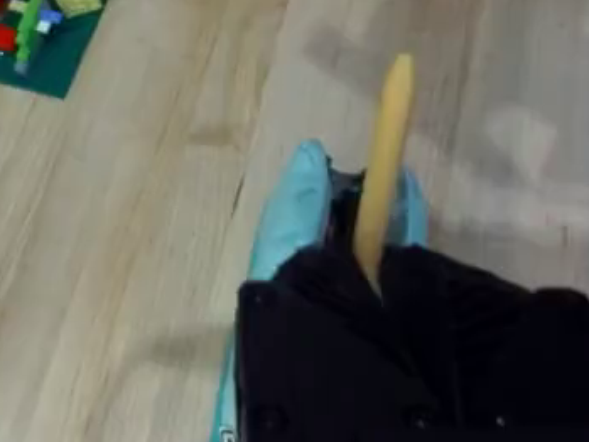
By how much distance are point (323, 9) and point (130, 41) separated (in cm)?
14.7

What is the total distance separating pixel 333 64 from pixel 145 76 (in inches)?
5.43

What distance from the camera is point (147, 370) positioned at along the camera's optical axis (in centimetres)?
38.8

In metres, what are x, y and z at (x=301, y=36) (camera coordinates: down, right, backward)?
(-0.136, 0.004, -0.454)

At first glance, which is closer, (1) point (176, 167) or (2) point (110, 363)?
(2) point (110, 363)

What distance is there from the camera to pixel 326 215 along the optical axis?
0.331 m

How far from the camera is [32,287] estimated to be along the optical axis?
1.325ft

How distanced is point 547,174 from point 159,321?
0.889 ft

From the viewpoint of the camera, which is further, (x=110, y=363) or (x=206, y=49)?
(x=206, y=49)

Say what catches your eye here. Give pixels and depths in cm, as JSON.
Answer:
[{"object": "bag", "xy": [282, 223], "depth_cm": 33.1}]

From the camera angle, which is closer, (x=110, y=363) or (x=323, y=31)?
(x=110, y=363)

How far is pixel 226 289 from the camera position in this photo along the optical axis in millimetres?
402

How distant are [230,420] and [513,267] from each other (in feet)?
0.662

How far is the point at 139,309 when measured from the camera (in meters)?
0.399

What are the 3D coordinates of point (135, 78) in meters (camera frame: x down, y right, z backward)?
(-0.106, -0.118, -0.447)

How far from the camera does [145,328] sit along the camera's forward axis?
1.297ft

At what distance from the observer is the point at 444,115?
0.434m

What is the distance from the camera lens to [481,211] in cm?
41.5
